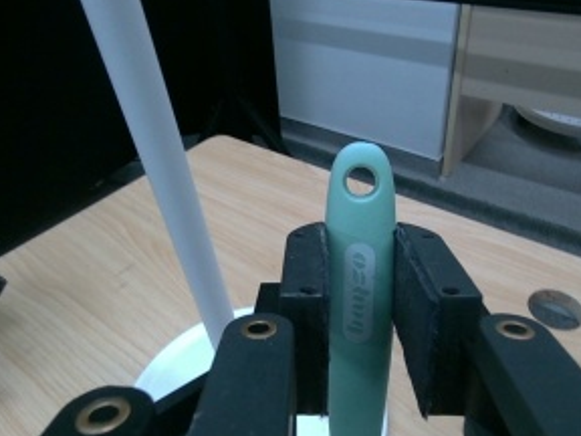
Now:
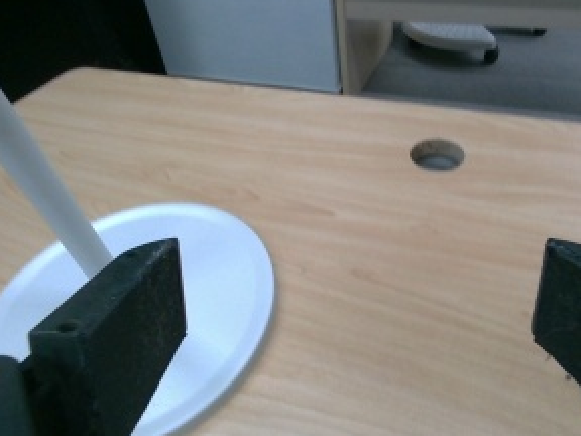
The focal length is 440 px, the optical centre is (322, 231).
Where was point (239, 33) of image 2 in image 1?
[353, 91]
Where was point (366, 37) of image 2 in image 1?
[475, 110]
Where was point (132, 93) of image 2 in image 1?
[265, 172]
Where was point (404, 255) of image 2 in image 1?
hidden
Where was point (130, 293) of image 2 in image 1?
on the gripper
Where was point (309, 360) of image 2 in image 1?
out of view
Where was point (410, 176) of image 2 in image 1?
hidden
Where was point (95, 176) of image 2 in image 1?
[229, 258]
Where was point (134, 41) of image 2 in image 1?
[257, 86]
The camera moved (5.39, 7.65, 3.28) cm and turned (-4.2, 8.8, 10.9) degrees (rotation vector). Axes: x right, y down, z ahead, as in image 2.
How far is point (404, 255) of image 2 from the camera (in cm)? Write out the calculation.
In image 1: hidden, so can't triangulate
Depth by eye ≈ 32.6 cm
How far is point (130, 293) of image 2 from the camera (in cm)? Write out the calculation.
In image 1: it moves with the camera, so can't triangulate
Depth by eye ≈ 7.6 cm
